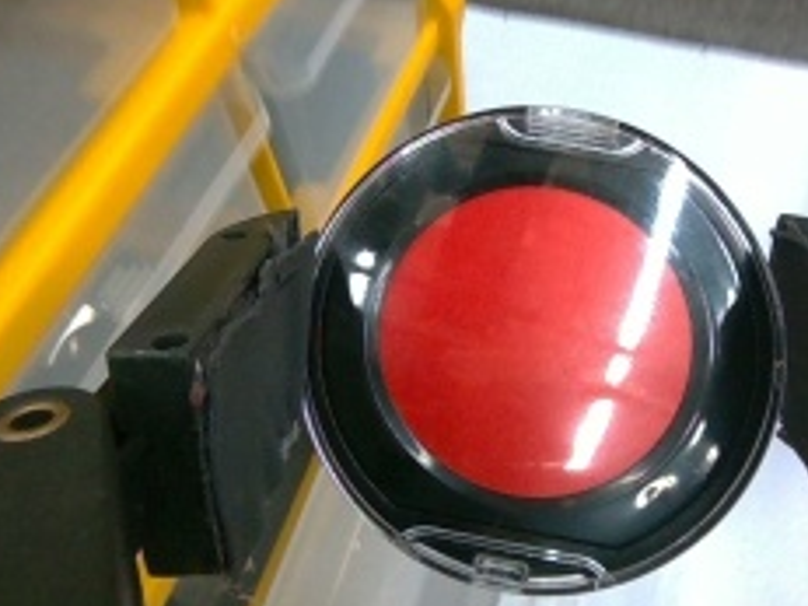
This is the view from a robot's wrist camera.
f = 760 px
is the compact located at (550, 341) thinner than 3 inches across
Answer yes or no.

Yes.

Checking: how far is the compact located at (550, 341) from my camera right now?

Roughly 8.7 centimeters from the viewpoint.

